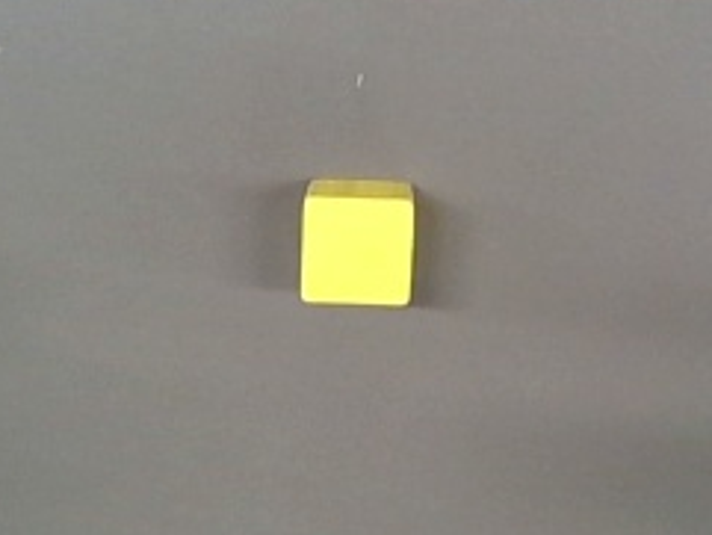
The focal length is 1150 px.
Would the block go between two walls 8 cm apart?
yes
